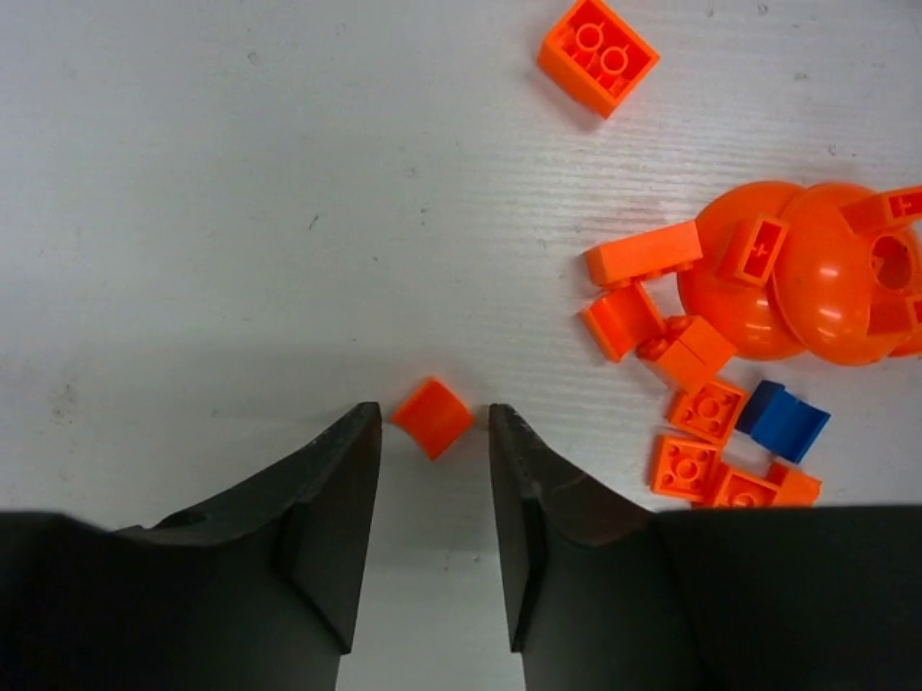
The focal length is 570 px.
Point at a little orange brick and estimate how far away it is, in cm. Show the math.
Location: (434, 415)
Edge pixels: (410, 395), (455, 439)
Span in pixels = √((455 − 410)² + (439 − 395)²) = 63 px
Real span ≈ 1.7 cm
Distance = focal length × real span ÷ span in pixels = 570 × 1.7 ÷ 63 = 15.4 cm
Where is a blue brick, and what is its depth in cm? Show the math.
Location: (785, 421)
Edge pixels: (764, 448), (796, 397)
Span in pixels = √((796 − 764)² + (448 − 397)²) = 60 px
Real span ≈ 1.6 cm
Distance = focal length × real span ÷ span in pixels = 570 × 1.6 ÷ 60 = 15.2 cm
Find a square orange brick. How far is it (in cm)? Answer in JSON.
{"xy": [598, 55], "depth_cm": 13.7}
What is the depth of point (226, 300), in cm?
15.0
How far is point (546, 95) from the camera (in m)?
0.146
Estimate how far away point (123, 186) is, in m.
0.148
